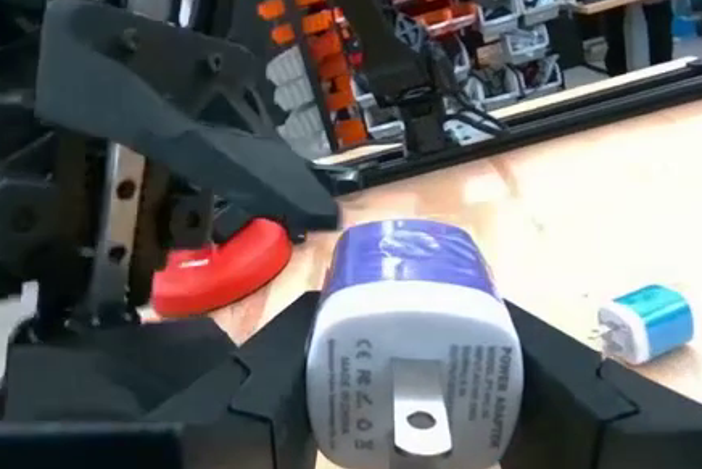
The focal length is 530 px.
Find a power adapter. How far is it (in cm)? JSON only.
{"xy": [416, 350], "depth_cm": 7.1}
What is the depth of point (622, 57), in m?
2.393
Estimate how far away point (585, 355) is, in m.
0.075
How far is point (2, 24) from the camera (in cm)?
15.0
